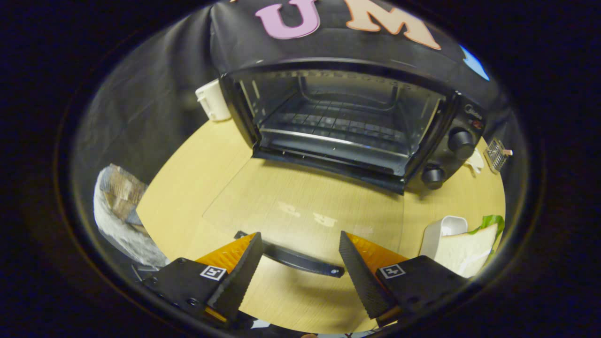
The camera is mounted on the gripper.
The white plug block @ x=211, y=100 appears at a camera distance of 36.5 centimetres.
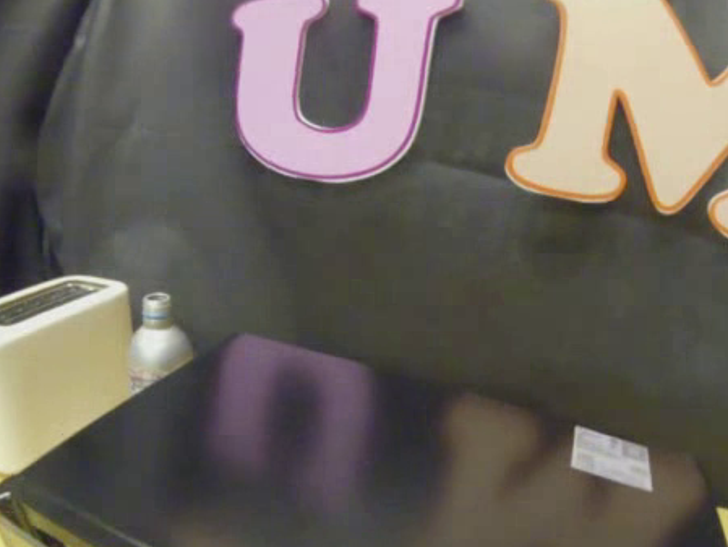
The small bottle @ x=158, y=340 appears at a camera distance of 44.1 centimetres.
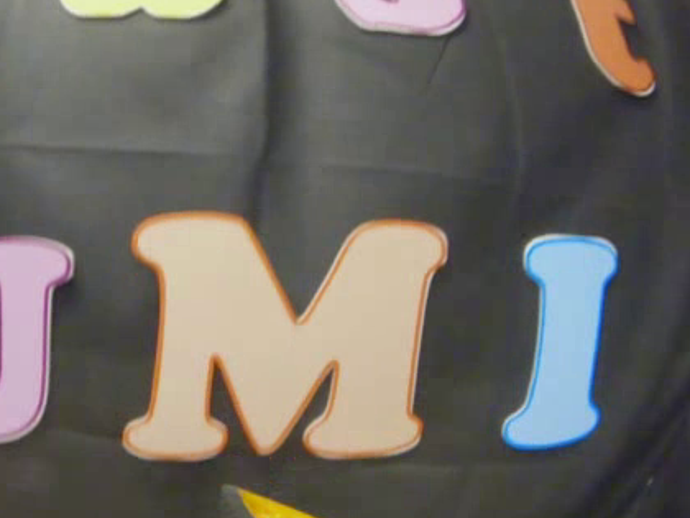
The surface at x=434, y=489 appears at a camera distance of 66.9 centimetres.
